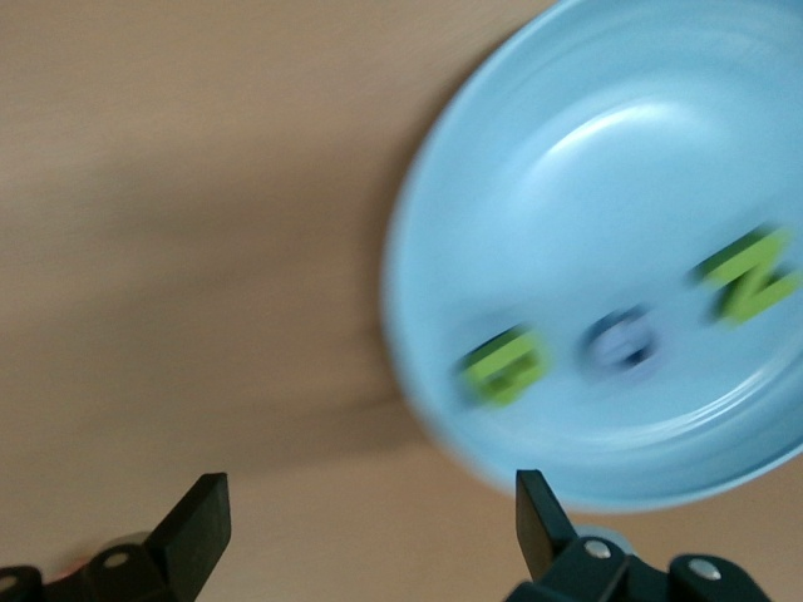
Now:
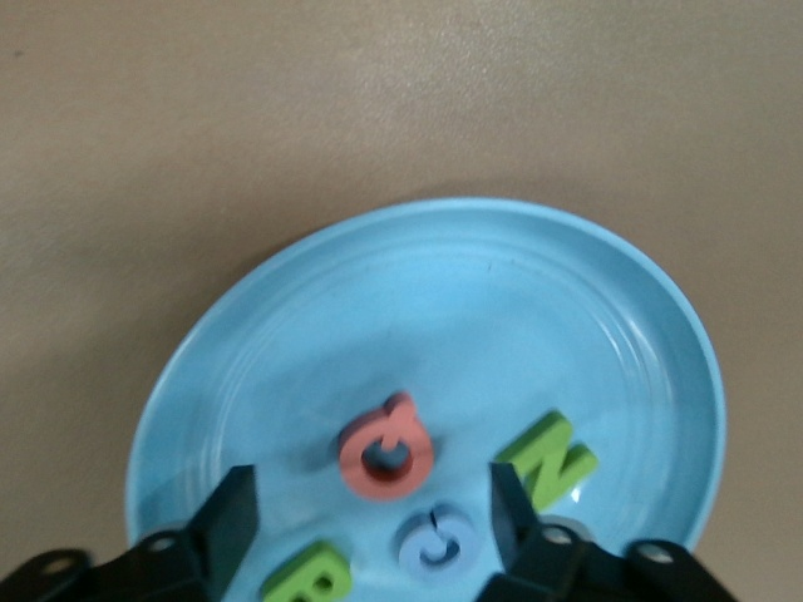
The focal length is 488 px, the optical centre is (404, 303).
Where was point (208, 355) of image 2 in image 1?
[487, 91]
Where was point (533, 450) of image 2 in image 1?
[745, 258]
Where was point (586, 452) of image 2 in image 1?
[795, 268]
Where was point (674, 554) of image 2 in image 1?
on the gripper
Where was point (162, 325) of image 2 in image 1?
[424, 79]
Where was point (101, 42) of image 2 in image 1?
out of view
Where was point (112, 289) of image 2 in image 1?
[388, 35]
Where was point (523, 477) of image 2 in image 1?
[725, 288]
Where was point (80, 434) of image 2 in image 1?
[331, 184]
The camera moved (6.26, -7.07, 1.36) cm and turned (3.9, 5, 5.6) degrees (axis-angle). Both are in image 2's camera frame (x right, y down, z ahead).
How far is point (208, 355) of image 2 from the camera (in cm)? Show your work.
Same point in image 1: (487, 91)
Lens distortion: small
Corrected for the turn = (487, 91) rotated by (-3.9, -5, -5.6) degrees = (423, 126)
Parallax in y = 126 − 355 = -229 px
Pixels from centre = 126 − 303 = -177 px
Depth = (focal length × move down − pixels from centre × move ahead) ÷ parallax = (488 × (-7.07) − (-177) × 1.36) ÷ (-229) = (-3450.16 − (-240.72)) ÷ (-229) = -3209.44 ÷ (-229) = 14.0 cm
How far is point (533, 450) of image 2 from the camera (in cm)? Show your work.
Same point in image 1: (745, 258)
Lens distortion: small
Corrected for the turn = (745, 258) rotated by (-3.9, -5, -5.6) degrees = (679, 264)
Parallax in y = 264 − 450 = -186 px
Pixels from centre = 264 − 303 = -39 px
Depth = (focal length × move down − pixels from centre × move ahead) ÷ parallax = (488 × (-7.07) − (-39) × 1.36) ÷ (-186) = (-3450.16 − (-53.04)) ÷ (-186) = -3397.12 ÷ (-186) = 18.3 cm
